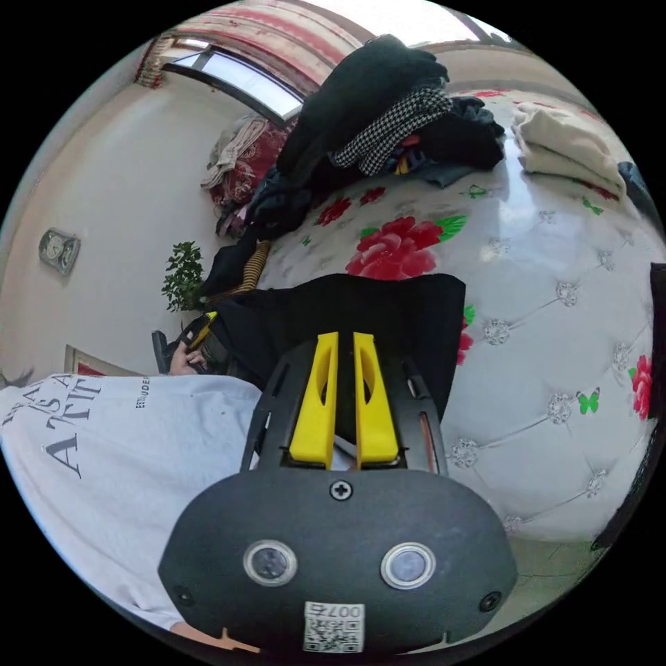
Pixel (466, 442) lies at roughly 21 cm from the camera.
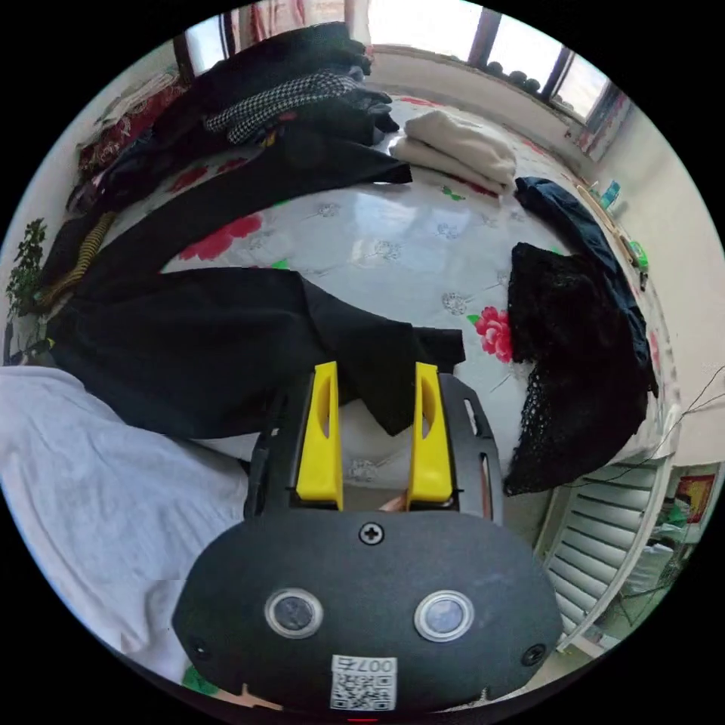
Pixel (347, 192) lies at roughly 37 cm from the camera.
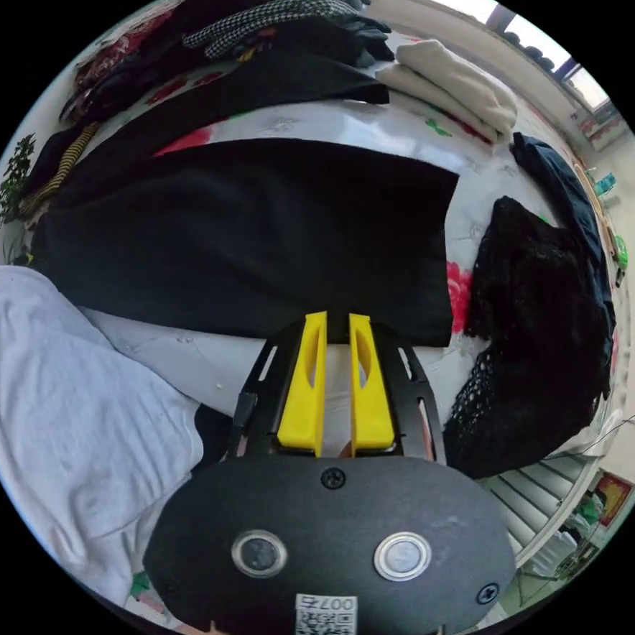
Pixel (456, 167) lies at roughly 25 cm from the camera.
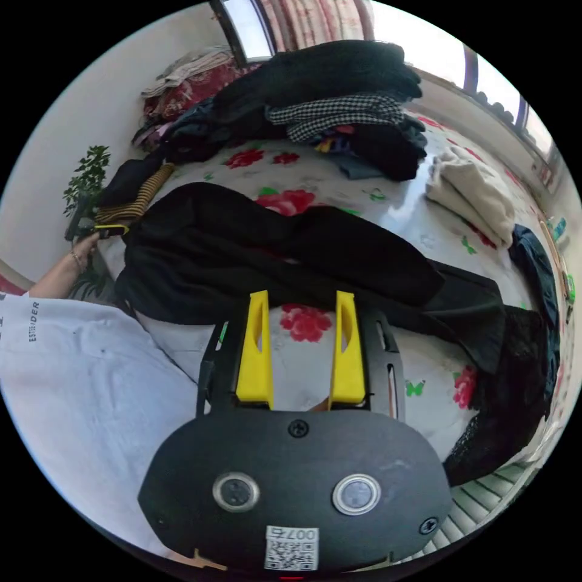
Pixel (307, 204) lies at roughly 41 cm from the camera.
